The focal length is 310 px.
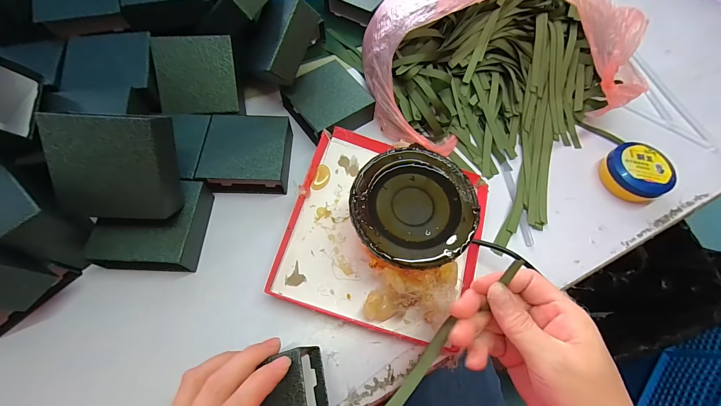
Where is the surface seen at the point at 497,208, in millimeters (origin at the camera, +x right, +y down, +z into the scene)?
(167, 7, 375)

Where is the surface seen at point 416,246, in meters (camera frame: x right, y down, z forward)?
(0.049, 0.037, 0.269)

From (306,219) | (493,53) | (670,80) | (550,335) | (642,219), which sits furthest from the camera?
(670,80)

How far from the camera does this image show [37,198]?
264mm

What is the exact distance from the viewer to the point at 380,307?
11.67 inches

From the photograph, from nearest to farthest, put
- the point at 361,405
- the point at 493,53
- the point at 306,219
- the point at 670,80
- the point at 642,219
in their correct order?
1. the point at 361,405
2. the point at 306,219
3. the point at 642,219
4. the point at 493,53
5. the point at 670,80

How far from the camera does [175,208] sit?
0.30 m

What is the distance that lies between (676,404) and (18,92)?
3.818 feet

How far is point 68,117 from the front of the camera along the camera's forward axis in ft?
0.83

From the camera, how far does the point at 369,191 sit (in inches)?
11.20

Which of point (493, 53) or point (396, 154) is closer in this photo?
point (396, 154)

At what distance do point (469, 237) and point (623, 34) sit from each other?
266mm

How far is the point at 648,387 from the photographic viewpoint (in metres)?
0.67

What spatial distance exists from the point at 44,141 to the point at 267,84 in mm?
253

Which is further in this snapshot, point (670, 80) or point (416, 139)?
point (670, 80)

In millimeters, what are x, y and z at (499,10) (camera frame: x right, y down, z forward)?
(195, -270, 433)

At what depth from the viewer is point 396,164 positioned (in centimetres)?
29.7

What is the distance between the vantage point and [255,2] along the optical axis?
376 mm

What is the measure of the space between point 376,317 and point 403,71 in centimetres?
29.7

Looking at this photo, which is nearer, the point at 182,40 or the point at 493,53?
the point at 182,40

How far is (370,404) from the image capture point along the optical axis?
11.05 inches

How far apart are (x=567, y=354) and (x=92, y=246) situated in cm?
41.0

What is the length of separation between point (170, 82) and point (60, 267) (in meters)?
0.23
